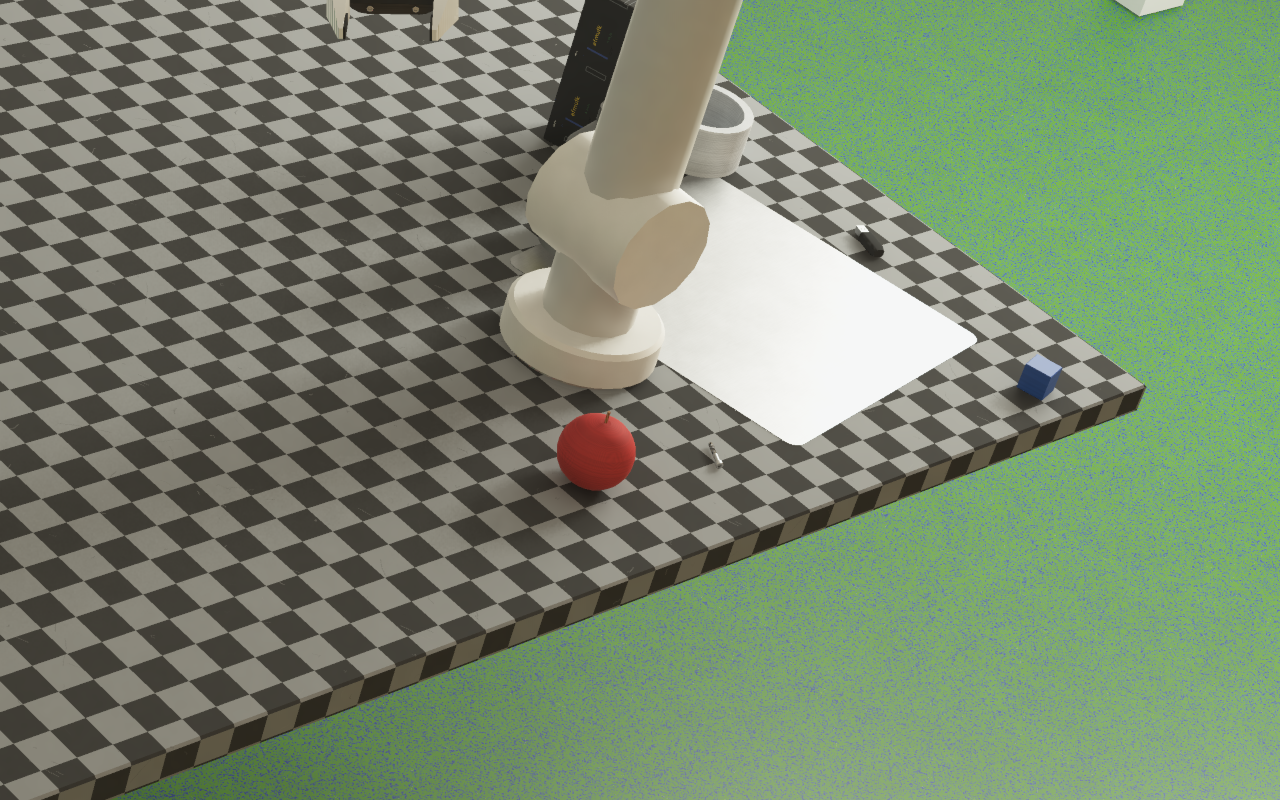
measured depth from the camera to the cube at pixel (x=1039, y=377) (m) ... 3.15
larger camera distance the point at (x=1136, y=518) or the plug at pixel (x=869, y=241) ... point at (x=1136, y=518)
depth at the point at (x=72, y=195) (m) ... 3.00
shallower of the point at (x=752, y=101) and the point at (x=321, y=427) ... point at (x=321, y=427)
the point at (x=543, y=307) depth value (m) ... 2.99
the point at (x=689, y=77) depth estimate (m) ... 2.85
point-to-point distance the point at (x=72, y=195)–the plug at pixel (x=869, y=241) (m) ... 0.73
